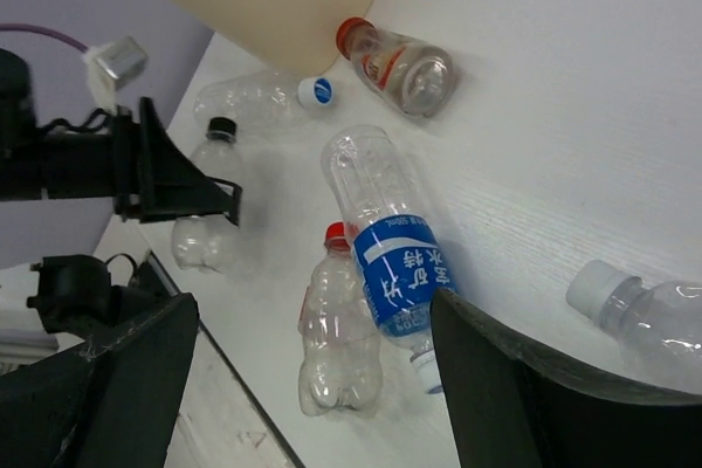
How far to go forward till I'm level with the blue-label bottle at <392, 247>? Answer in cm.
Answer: Projected onto the approach axis, the distance from the fingertips to the blue-label bottle at <392, 247> comes to 11.2 centimeters.
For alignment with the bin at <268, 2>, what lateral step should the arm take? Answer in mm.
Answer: To be in line with the bin at <268, 2>, the fingertips should slide 50 millimeters to the left.
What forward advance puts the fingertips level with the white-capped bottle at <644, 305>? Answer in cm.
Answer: Measured along the approach axis, the fingertips are short of the white-capped bottle at <644, 305> by 3.8 centimeters.
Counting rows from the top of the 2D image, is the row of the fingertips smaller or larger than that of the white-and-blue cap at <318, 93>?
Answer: The row number is larger for the fingertips.
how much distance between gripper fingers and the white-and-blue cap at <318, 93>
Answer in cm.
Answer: Measured at the fingertips, my distance to the white-and-blue cap at <318, 93> is 34.7 centimeters.
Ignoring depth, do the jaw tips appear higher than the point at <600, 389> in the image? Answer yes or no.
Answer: Yes.
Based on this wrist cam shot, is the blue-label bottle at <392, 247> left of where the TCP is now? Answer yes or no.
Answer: No.
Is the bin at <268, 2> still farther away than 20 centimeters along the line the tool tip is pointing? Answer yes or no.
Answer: Yes.
